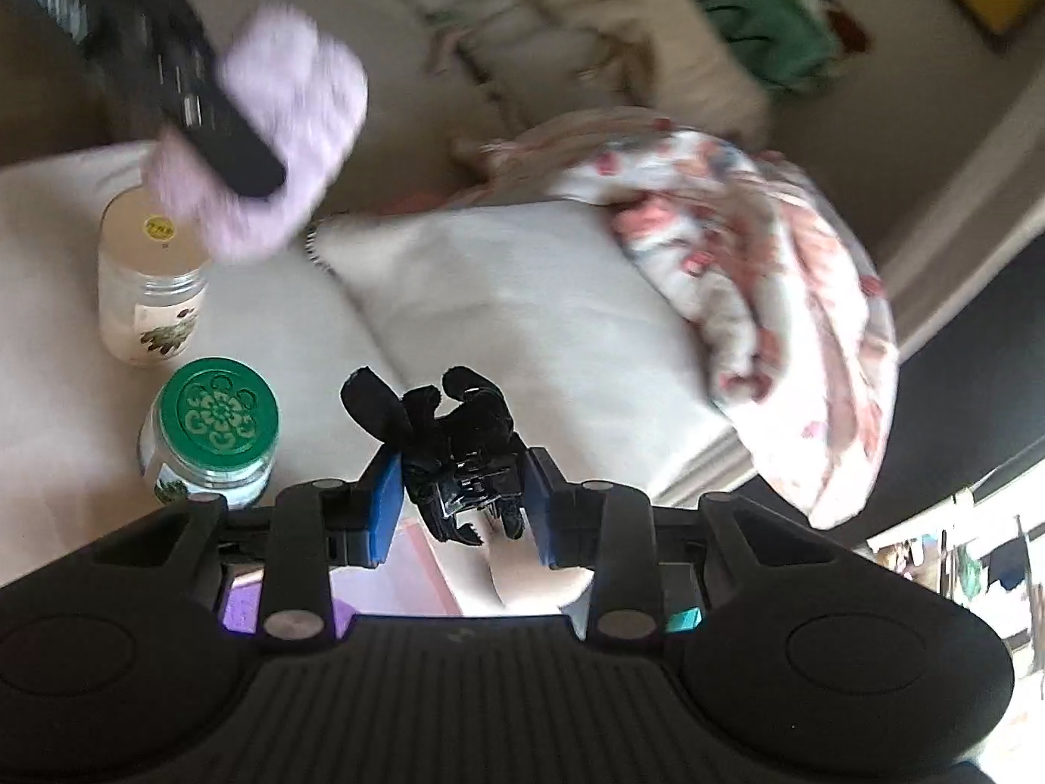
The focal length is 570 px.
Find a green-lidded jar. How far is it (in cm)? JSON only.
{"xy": [215, 432], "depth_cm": 27.9}
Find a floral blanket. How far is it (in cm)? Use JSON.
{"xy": [756, 285], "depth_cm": 43.1}
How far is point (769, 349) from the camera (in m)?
0.412
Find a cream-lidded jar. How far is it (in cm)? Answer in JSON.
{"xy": [151, 285], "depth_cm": 28.8}
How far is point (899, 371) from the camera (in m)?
0.577
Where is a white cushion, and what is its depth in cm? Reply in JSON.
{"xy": [514, 315], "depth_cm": 37.9}
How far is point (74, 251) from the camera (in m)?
0.363
